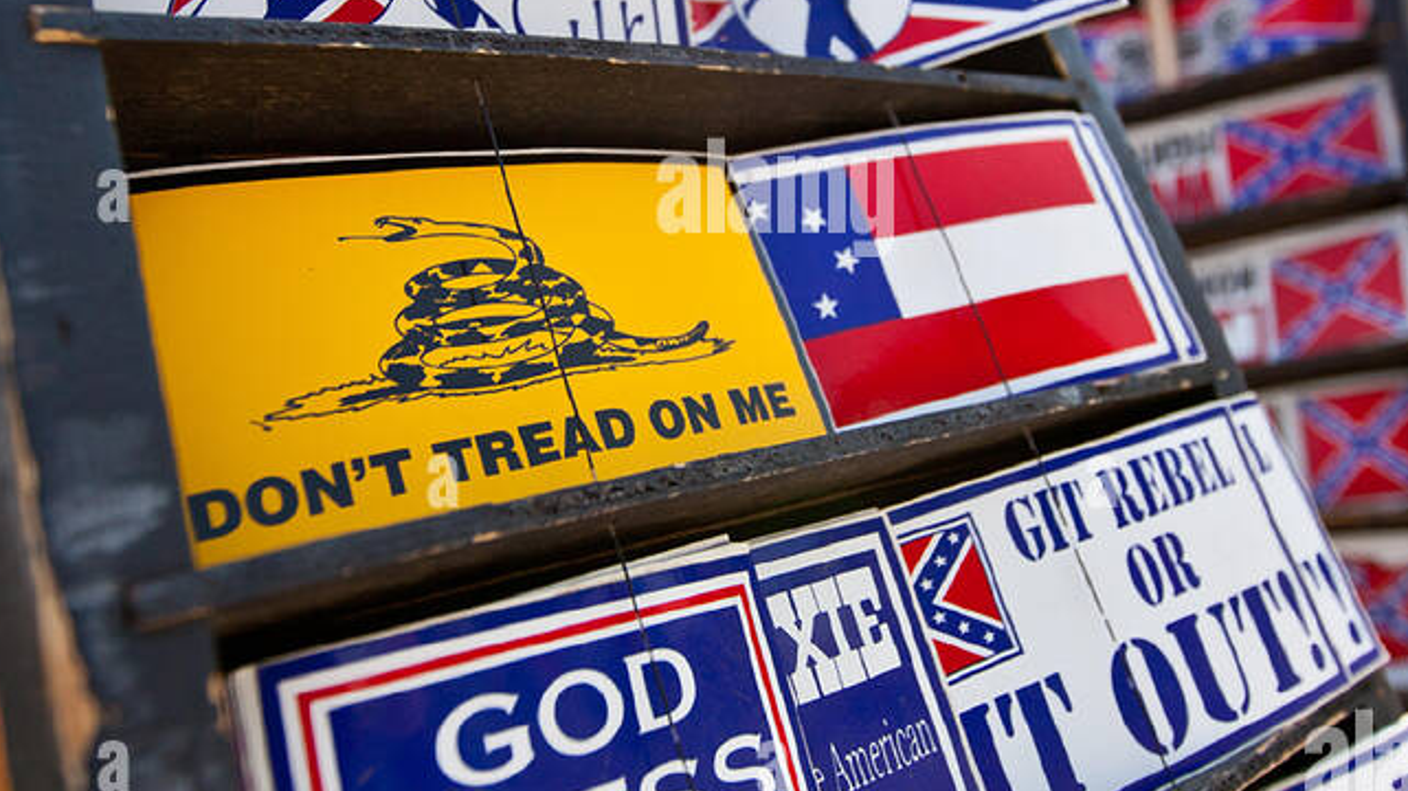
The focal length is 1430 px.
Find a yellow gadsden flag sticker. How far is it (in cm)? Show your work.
Location: (444, 339)
Edges: (159, 350), (787, 326)
Apparent span = √((787 - 159)² + (350 - 326)²) = 628 px
True span ≈ 14.4 cm
Distance = focal length · true span / apparent span = 1430 · 14.4 / 628 = 32.8 cm
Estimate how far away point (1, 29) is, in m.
0.277
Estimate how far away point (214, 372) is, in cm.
29.4
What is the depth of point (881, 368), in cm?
39.8
